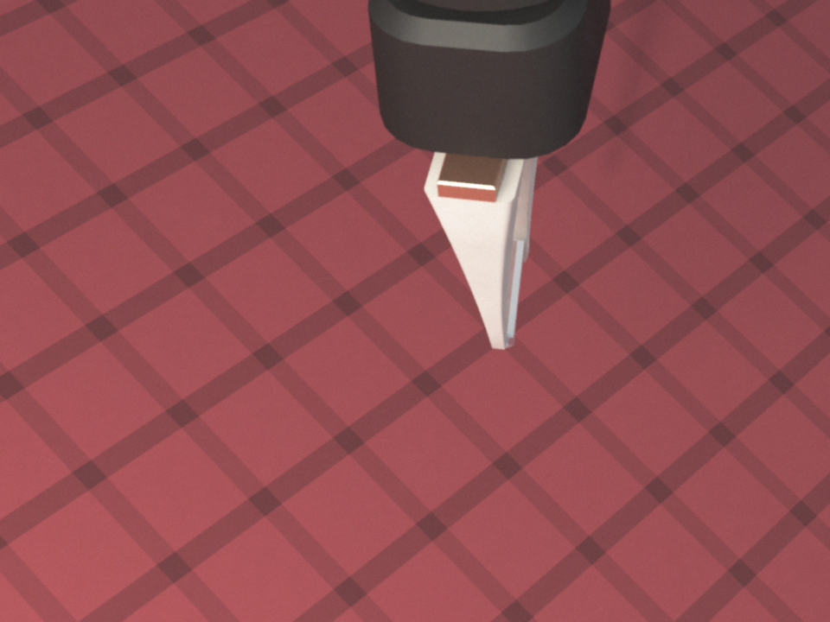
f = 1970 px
Need depth of pixel <461, 72> from the camera. A rough figure will do. -> Close to 501 millimeters.
Please identify which of pixel <496, 75> and pixel <676, 16> is nearest the camera. -> Pixel <496, 75>, I think.
The hex key at <513, 288> is how far from the camera? A rough figure will do. -> The hex key at <513, 288> sits about 626 millimeters away.
